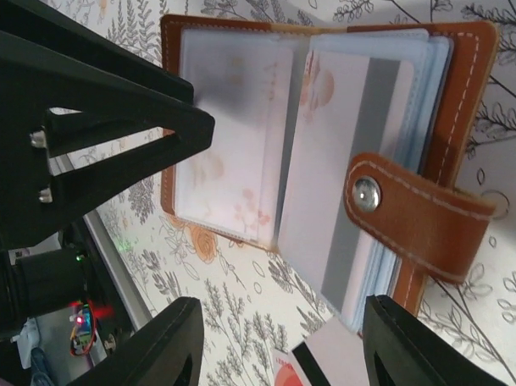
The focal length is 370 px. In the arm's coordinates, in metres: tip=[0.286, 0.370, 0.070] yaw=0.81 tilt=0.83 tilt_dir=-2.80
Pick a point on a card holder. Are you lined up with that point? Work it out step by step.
Card holder: pixel (441, 216)
Where the gripper would land if lowered straight down: (360, 282)
Gap right in the image ≈ 0.030 m
Gap up in the image ≈ 0.027 m
Image right, in the arm's axes = (cos(yaw), sin(yaw)) = (cos(0.81), sin(0.81)) = (0.689, 0.724)
Image up, in the arm's axes = (-sin(yaw), cos(yaw)) = (-0.724, 0.689)
Move = gap right · image right + gap up · image up = 0.030 · (0.689, 0.724) + 0.027 · (-0.724, 0.689) = (0.001, 0.040) m
Goal = tip + move = (0.286, 0.370) + (0.001, 0.040) = (0.287, 0.410) m
Distance to move = √(0.001² + 0.040²) = 0.040 m
Lined up (within 0.02 m)? 0.040 ≥ 0.02, so no
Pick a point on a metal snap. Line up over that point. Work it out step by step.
Metal snap: pixel (367, 190)
Where the gripper would land if lowered straight down: (360, 282)
Gap right in the image ≈ 0.011 m
Gap up in the image ≈ 0.032 m
Image right, in the arm's axes = (cos(yaw), sin(yaw)) = (cos(0.81), sin(0.81)) = (0.689, 0.724)
Image up, in the arm's axes = (-sin(yaw), cos(yaw)) = (-0.724, 0.689)
Move = gap right · image right + gap up · image up = 0.011 · (0.689, 0.724) + 0.032 · (-0.724, 0.689) = (-0.016, 0.030) m
Goal = tip + move = (0.286, 0.370) + (-0.016, 0.030) = (0.270, 0.400) m
Distance to move = √((-0.016)² + 0.030²) = 0.034 m
Lined up before the move (within 0.02 m)? 0.034 ≥ 0.02, so no
